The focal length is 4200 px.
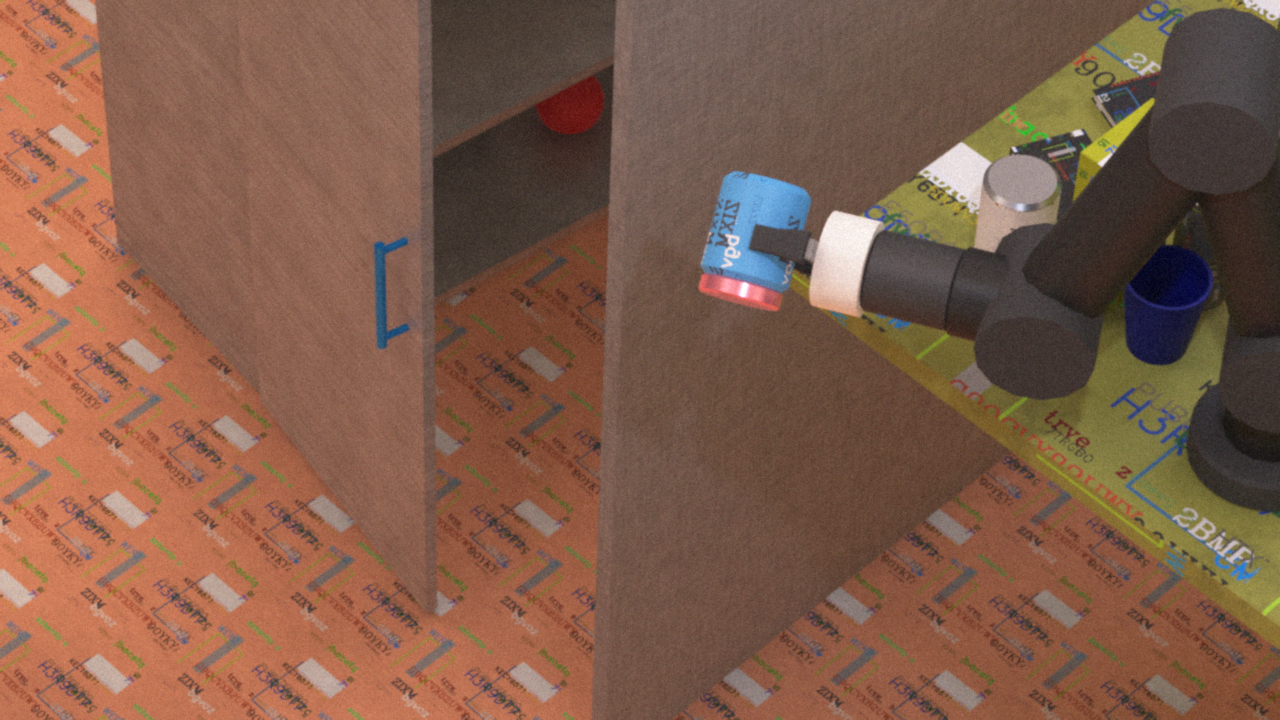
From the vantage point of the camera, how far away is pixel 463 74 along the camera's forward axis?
15.414ft

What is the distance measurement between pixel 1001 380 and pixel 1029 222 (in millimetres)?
202

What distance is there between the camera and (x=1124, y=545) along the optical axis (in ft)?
15.12

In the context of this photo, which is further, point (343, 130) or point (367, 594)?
point (367, 594)

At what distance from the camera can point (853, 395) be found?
14.148ft

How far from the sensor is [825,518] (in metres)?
4.43

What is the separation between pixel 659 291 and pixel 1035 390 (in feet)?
1.98

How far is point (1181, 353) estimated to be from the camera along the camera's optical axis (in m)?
3.55

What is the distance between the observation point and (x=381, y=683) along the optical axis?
4.45m

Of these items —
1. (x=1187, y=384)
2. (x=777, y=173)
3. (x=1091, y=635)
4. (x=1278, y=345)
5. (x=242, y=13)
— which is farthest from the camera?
(x=1091, y=635)

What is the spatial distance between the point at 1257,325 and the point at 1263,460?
159 millimetres

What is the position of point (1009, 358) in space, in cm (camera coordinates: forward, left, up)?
(334.4, -29.4, 0.1)

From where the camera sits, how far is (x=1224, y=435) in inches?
135.98

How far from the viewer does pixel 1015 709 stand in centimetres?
445.5

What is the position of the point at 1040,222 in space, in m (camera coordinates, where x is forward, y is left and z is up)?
(3.518, -0.336, 0.115)

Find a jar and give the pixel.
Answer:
[734, 236]

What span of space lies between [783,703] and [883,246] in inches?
46.06

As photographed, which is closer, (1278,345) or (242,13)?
(1278,345)
